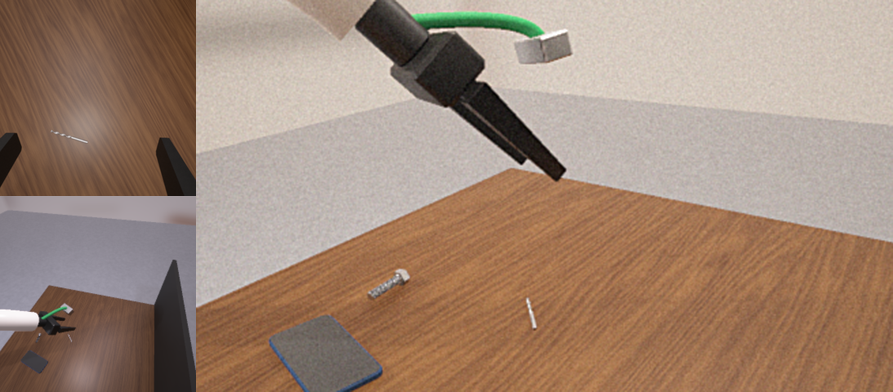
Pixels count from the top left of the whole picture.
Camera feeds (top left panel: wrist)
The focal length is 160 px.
Tell the distance of the fingers tips to the drill bit near <70, 136>. approximately 18.9 centimetres
